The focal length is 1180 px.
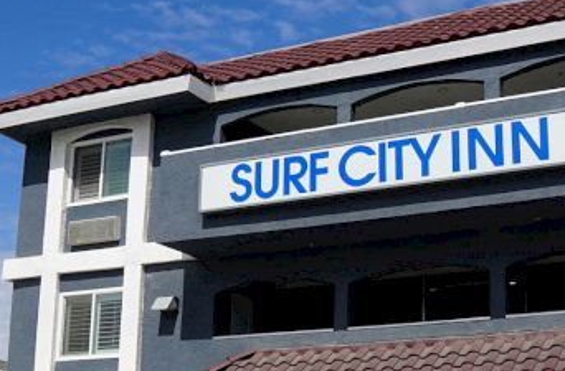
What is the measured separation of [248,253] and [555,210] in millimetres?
6012

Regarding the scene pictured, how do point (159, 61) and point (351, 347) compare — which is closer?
point (351, 347)

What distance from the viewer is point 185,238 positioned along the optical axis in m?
21.2

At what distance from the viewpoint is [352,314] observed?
20934mm

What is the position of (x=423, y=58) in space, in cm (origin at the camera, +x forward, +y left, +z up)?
(2095, -250, 224)

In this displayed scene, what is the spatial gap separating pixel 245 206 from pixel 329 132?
6.47 feet

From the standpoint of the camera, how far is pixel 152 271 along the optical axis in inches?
904

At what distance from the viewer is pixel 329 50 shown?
24.3 meters

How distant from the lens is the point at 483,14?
2379cm

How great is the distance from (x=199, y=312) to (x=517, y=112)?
24.1 feet

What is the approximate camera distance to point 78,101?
932 inches

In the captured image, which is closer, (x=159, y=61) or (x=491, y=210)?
(x=491, y=210)

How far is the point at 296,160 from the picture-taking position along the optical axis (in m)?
20.4

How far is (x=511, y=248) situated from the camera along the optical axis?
19.5m

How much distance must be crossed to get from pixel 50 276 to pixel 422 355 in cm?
848

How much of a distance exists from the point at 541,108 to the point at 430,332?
4265 mm

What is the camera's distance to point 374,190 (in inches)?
768

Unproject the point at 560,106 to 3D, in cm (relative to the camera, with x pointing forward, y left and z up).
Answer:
(1826, -432, 123)

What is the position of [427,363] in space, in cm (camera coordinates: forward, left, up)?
(1887, -234, -288)

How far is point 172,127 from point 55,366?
209 inches

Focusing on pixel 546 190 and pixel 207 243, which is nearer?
pixel 546 190
